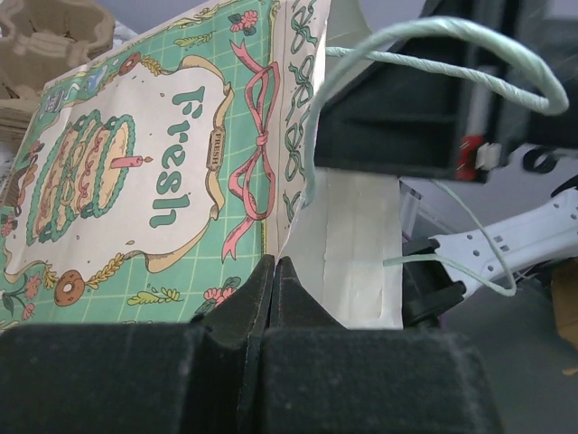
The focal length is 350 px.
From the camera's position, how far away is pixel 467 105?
0.142 meters

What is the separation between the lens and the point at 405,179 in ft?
2.086

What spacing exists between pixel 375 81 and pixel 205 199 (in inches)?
3.87

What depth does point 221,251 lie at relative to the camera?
167 millimetres

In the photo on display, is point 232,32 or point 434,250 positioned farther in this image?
point 434,250

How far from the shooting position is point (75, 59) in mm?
375

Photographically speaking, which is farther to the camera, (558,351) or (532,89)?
(558,351)

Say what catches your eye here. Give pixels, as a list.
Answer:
- paper bag (135,181)

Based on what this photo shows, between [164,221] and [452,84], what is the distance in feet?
0.491

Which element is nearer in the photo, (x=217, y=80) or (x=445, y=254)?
(x=217, y=80)

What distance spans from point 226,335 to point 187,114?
0.531 ft

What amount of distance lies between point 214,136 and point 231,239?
2.40 inches

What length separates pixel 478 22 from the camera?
0.135m

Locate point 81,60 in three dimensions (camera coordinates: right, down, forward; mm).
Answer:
(-225, -173, 375)

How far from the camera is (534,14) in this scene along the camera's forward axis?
13.2 centimetres

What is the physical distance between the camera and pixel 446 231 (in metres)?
0.610

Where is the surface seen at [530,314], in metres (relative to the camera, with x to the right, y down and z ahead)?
(0.387, 0.150, 0.566)

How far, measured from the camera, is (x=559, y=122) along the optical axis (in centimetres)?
15.2
